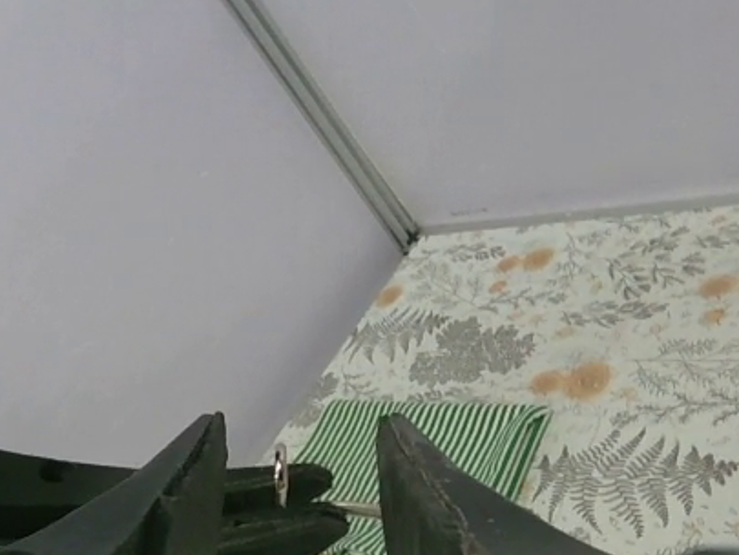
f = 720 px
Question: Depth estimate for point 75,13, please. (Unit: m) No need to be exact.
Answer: Roughly 0.80 meters

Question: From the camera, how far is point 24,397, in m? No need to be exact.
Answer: Roughly 0.74 meters

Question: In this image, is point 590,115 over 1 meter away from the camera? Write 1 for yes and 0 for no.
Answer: 0

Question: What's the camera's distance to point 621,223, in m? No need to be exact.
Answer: Roughly 0.82 meters

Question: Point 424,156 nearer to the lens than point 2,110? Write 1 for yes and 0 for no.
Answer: 0

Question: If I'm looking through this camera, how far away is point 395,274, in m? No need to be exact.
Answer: Roughly 1.02 meters

